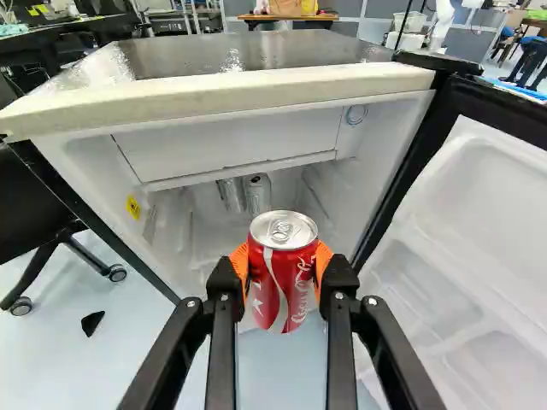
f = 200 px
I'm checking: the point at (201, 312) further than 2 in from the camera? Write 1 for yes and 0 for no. 1
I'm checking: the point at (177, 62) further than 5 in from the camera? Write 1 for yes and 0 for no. 1
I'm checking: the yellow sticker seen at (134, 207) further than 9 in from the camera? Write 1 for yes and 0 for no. 1
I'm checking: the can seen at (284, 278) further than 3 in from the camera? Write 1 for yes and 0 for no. 1
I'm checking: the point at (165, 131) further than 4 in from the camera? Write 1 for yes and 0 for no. 1
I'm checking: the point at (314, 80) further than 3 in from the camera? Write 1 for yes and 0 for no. 1
